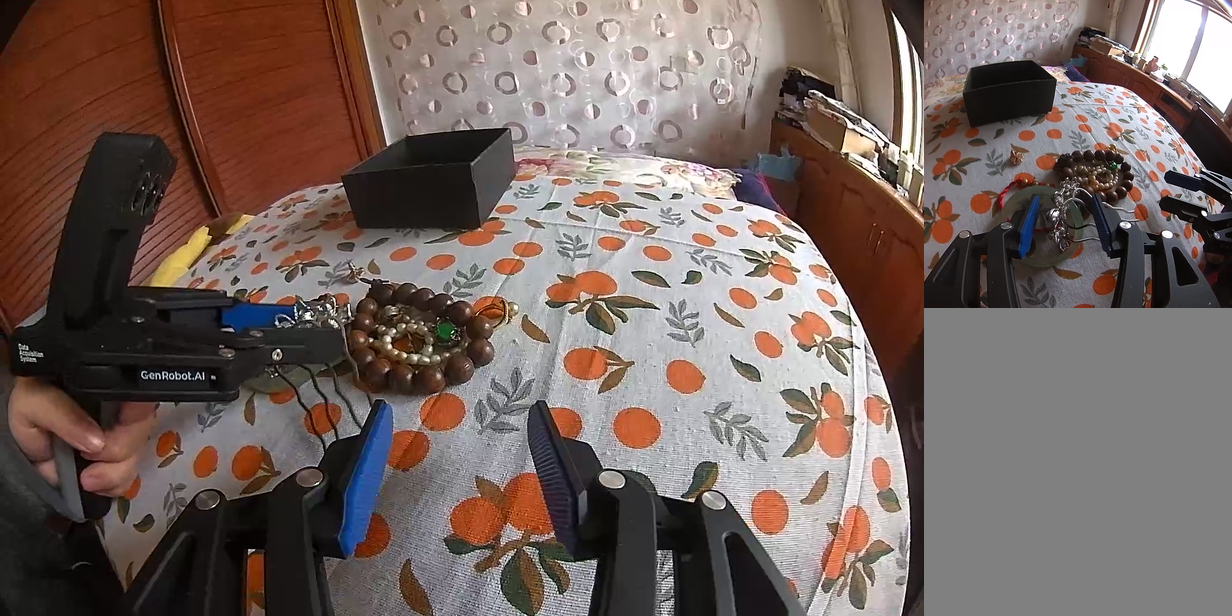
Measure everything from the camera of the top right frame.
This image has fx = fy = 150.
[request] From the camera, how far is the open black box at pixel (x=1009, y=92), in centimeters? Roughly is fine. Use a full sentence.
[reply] The image puts the open black box at pixel (x=1009, y=92) at a depth of 16 centimetres.
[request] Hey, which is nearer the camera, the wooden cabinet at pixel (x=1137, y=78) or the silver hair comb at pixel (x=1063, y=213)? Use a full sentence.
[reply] Comparing the wooden cabinet at pixel (x=1137, y=78) with the silver hair comb at pixel (x=1063, y=213), the nearer to the camera is the silver hair comb.
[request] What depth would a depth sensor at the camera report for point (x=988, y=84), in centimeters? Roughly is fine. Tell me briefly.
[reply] Looking through the camera, point (x=988, y=84) is about 22 centimetres away.
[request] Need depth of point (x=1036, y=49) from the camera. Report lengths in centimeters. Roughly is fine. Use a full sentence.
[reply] The estimated depth of point (x=1036, y=49) from the camera is 156 centimetres.
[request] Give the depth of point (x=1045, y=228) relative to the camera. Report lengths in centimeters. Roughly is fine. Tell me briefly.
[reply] The distance from the camera to point (x=1045, y=228) is 11 centimetres.
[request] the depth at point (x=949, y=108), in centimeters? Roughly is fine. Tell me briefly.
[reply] The scene depth at point (x=949, y=108) is 18 centimetres.
